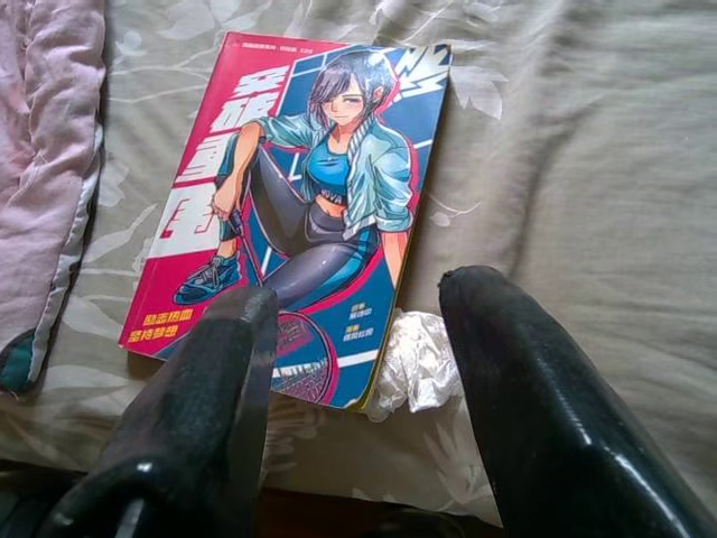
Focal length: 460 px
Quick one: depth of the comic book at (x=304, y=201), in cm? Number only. 20.2
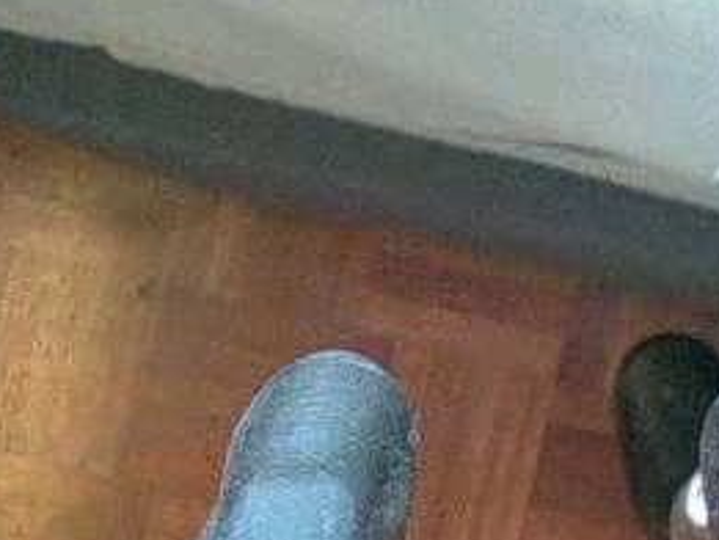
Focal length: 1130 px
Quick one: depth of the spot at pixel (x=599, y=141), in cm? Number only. 31.4
